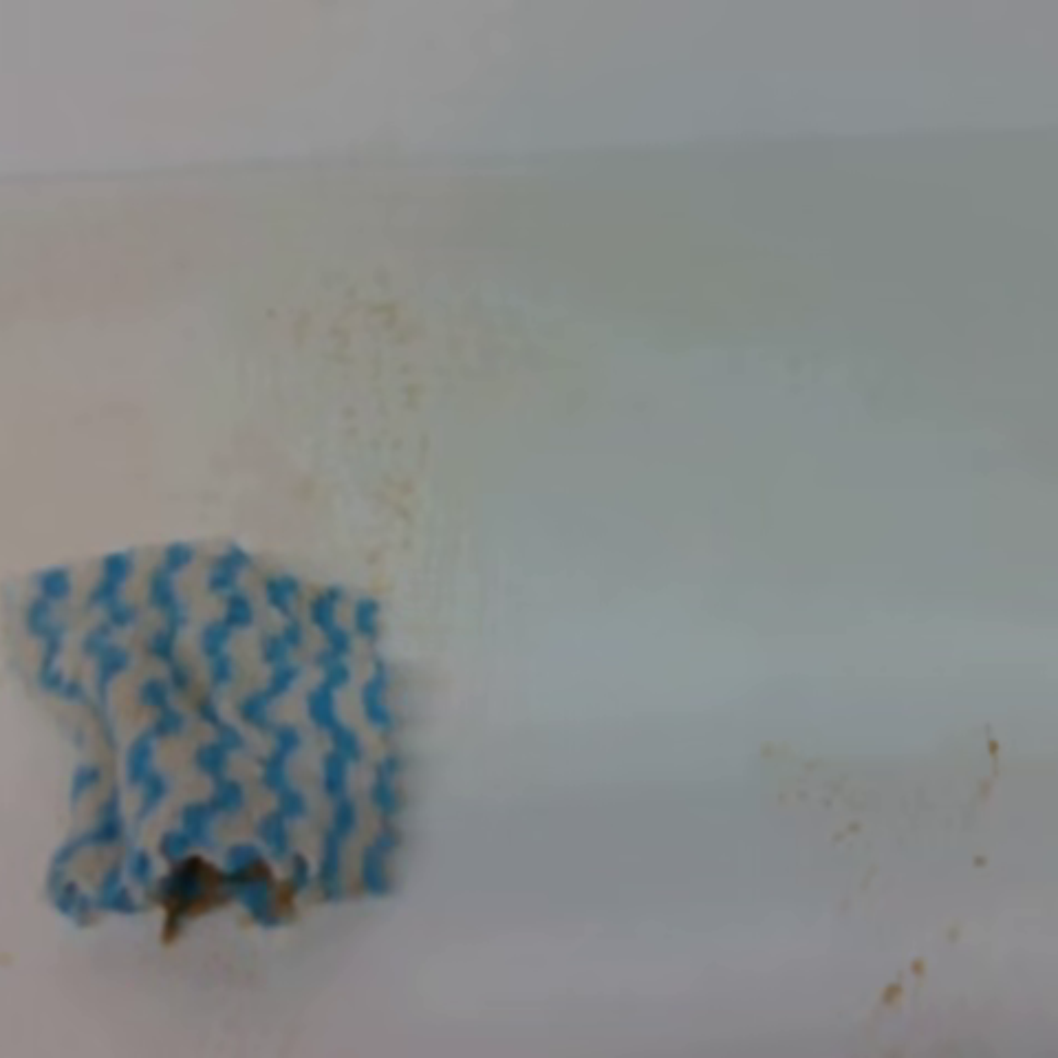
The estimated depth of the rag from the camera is 292 mm.
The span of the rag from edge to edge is 71 mm.
